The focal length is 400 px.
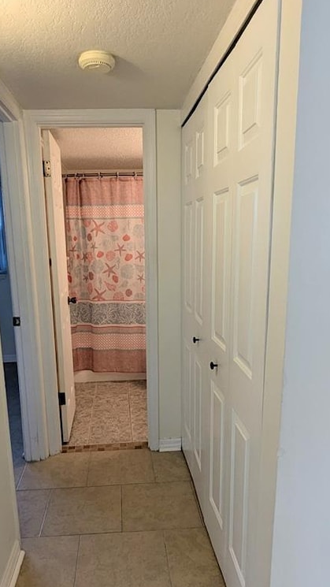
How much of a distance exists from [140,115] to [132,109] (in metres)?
0.05

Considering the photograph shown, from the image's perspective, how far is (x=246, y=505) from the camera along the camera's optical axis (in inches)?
50.0

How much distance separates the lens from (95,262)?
3798mm

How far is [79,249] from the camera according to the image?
12.3 feet

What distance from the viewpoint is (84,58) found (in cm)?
155

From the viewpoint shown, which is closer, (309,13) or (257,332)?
(309,13)

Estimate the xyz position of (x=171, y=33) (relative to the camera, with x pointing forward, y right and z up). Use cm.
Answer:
(144, 2, 88)

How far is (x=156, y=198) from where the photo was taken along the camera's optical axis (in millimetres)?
2404

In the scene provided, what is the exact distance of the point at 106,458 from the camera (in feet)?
8.17

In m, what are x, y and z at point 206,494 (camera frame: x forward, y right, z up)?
(1.83, 0.19, -0.95)

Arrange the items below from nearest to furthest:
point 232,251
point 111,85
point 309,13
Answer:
point 309,13
point 232,251
point 111,85

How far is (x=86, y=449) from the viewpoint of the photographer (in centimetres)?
258

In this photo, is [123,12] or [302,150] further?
[123,12]

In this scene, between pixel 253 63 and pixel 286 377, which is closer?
pixel 286 377

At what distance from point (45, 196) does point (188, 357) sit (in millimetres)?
1264

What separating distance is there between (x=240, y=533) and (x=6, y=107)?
2.05m

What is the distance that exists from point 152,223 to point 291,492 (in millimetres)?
1729

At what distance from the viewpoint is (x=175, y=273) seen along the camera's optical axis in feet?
8.12

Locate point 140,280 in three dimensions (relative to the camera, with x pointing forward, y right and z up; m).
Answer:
(3.86, -0.24, 0.12)

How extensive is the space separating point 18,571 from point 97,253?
2.68 meters

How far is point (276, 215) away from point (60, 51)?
1086 millimetres

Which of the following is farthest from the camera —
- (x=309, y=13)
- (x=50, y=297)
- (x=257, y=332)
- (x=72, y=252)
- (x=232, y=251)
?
(x=72, y=252)

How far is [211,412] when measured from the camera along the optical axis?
1.74 metres
